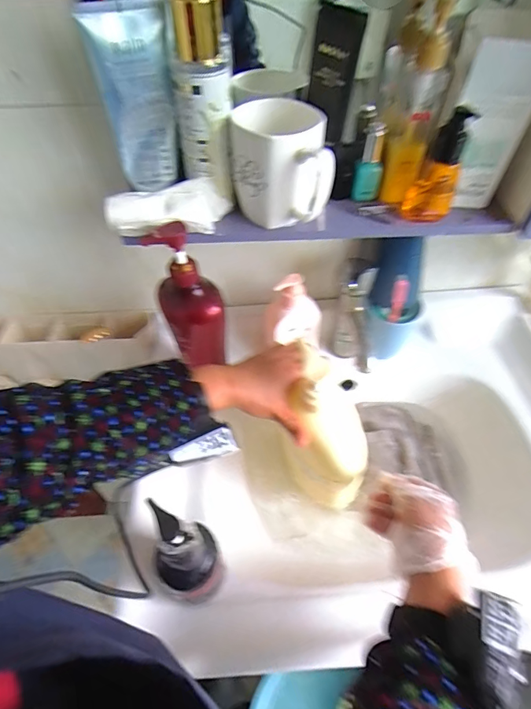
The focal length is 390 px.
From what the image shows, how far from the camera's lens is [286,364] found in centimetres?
44.2

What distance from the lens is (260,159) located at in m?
0.374

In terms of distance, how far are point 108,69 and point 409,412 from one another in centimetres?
61.0

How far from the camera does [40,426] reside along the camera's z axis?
31.5cm

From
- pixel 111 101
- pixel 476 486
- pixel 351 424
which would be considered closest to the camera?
pixel 111 101

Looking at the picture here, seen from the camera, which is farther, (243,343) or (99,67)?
(243,343)

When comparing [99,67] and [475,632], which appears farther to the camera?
[99,67]

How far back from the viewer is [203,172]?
414 millimetres

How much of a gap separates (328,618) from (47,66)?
0.620 m

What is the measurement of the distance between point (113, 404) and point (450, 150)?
40.8 centimetres

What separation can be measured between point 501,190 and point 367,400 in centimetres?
36.4

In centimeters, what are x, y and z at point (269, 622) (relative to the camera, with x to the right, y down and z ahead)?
(0.4, 28.2, 41.2)

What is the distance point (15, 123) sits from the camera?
434mm

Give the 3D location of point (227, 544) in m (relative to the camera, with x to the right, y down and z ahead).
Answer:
(-0.048, 0.237, 0.488)

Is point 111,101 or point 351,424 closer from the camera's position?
point 111,101

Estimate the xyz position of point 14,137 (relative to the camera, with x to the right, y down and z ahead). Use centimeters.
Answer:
(-28.7, -24.8, 44.6)

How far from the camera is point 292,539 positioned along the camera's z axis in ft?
1.815

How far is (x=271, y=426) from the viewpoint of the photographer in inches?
25.28

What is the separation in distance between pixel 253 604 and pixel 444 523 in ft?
0.733

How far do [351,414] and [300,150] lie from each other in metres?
0.292

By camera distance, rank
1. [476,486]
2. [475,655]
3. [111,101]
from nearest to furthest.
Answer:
[475,655] → [111,101] → [476,486]

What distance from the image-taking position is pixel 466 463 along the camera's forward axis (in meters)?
0.593

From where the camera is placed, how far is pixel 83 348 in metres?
0.613
